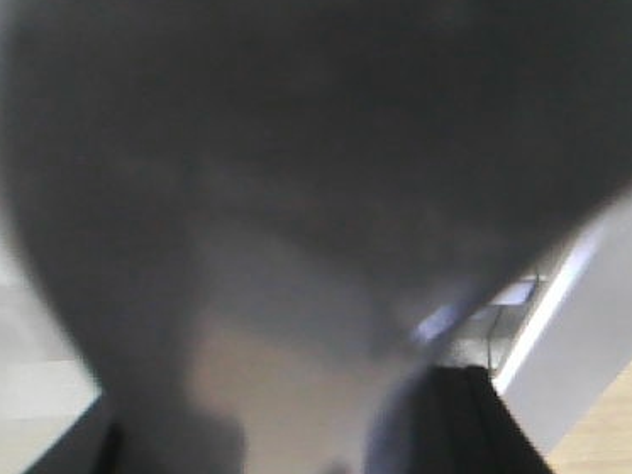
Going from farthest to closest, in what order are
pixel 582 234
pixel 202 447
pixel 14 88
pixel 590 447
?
pixel 590 447
pixel 14 88
pixel 582 234
pixel 202 447

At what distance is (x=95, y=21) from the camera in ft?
0.375

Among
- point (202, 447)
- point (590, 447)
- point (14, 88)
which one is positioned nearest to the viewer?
point (202, 447)

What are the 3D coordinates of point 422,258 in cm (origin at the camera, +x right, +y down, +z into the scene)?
(1.7, 0.3, 13.6)

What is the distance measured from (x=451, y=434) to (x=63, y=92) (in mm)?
75

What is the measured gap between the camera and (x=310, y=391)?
0.363 ft

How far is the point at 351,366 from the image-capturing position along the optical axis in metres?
0.115

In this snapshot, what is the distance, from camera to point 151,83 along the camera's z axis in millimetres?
110

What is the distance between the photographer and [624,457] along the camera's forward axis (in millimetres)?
1067

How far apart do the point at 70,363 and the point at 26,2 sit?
5.50 inches

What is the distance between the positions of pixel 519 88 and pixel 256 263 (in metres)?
0.043

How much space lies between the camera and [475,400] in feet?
0.334

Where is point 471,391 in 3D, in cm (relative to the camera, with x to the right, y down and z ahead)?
(1.9, 1.9, 10.3)

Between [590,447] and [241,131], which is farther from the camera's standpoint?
[590,447]

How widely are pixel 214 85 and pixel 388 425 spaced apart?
48 mm

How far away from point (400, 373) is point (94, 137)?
0.050 metres

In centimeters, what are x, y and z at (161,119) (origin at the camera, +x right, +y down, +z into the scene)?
(-2.0, -1.5, 10.9)

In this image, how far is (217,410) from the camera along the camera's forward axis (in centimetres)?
10.1

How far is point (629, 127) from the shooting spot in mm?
146

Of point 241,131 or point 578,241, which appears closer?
point 241,131

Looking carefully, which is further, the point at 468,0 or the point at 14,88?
the point at 14,88

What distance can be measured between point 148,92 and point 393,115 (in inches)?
1.31

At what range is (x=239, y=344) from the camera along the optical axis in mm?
112
